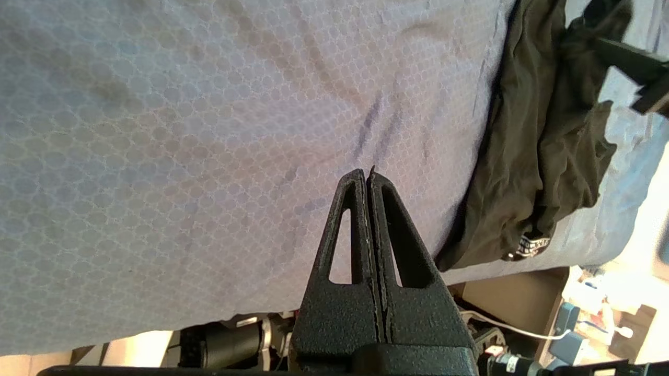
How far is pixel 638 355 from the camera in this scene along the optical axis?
48.19 inches

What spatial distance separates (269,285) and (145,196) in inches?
4.52

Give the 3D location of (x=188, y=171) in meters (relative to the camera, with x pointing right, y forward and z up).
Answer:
(-0.072, 0.172, 0.011)

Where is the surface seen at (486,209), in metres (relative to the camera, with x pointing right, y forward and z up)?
(0.167, 0.364, -0.017)

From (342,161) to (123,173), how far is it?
0.437 feet

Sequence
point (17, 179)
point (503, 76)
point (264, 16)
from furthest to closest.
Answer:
point (503, 76) → point (264, 16) → point (17, 179)

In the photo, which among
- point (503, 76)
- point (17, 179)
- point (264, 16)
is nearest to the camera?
point (17, 179)

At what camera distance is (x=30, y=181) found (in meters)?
0.139

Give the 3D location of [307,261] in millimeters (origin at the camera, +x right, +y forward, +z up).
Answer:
(-18, 252, -50)

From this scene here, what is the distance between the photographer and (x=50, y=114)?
5.34 inches

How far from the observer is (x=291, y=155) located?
8.24 inches

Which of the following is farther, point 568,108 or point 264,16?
point 568,108

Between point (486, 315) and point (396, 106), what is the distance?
1.312 m

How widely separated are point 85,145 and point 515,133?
1.190 ft

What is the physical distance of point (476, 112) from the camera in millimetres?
333

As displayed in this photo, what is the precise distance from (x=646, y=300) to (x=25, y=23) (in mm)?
1711

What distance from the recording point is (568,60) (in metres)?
0.372

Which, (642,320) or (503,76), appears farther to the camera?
(642,320)

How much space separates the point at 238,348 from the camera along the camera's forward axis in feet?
2.281

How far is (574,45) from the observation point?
36.4 cm

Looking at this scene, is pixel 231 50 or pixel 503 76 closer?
pixel 231 50

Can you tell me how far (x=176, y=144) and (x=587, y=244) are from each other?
93.1cm

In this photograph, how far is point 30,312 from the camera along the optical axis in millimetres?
158
